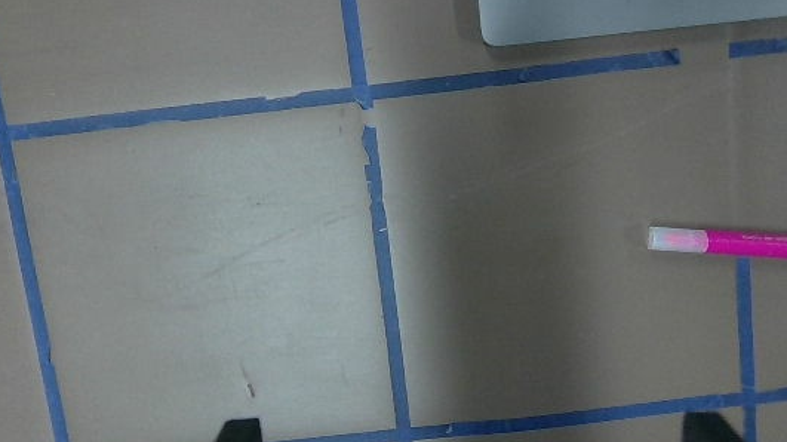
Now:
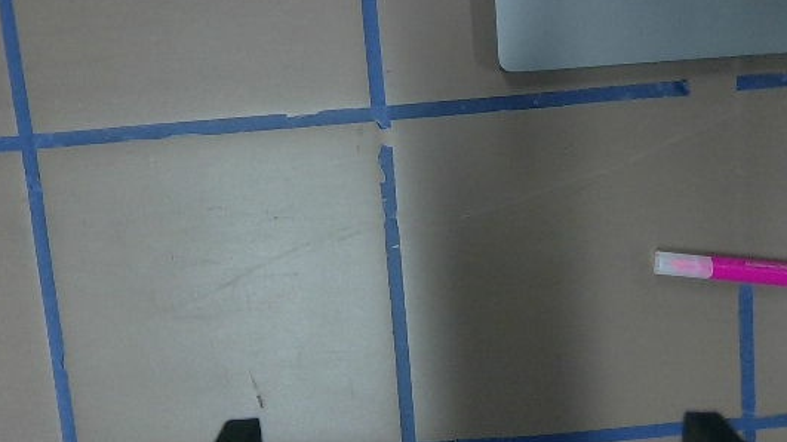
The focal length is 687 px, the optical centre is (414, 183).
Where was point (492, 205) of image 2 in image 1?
[481, 184]
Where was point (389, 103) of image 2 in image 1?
[370, 82]
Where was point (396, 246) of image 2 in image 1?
[383, 230]
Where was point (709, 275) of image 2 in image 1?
[704, 249]
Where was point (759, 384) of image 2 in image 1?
[758, 359]
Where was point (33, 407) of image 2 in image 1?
[21, 403]
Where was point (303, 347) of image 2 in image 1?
[292, 335]
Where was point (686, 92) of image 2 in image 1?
[677, 61]
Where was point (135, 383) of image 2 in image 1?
[123, 376]
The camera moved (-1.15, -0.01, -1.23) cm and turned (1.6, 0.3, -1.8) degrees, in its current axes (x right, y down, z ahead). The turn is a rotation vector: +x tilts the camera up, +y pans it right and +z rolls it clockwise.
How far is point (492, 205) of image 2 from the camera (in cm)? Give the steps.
Match in image 1: (481, 184)
Lens distortion: small
Without the rotation = (481, 184) rotated by (-1.6, -0.3, 1.8) degrees = (477, 205)
Shift in x = 477 - 492 = -15 px
Pixels from centre = 477 - 414 = 63 px
Depth = (focal length * move right - pixels from centre * move ahead) / shift = (687 * (-1.15) - 63 * (-1.23)) / (-15) = (-790.05 - (-77.49)) / (-15) = -712.56 / (-15) = 47.5 cm
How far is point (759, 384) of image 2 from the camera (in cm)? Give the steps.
Match in image 1: (758, 359)
Lens distortion: small
Without the rotation = (758, 359) rotated by (-1.6, -0.3, 1.8) degrees = (750, 390)
Shift in x = 750 - 759 = -9 px, too small to triangulate
Depth by eye ≈ 48.4 cm
